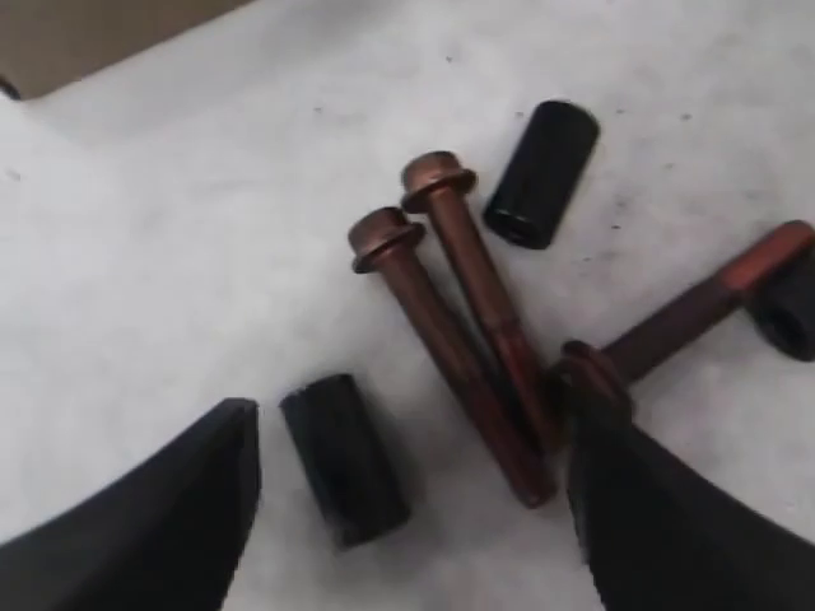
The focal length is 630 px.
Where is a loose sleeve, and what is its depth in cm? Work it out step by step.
Position in the image: (344, 458)
Endpoints: (311, 383), (379, 535)
Apparent span = sqrt((379 - 311)^2 + (535 - 383)^2) = 167 px
Actual span ≈ 3.5 cm
Distance = focal length * actual span / apparent span = 630 * 3.5 / 167 = 13.2 cm
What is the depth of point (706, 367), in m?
0.15
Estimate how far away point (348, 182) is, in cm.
16.6
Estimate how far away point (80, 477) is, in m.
0.15
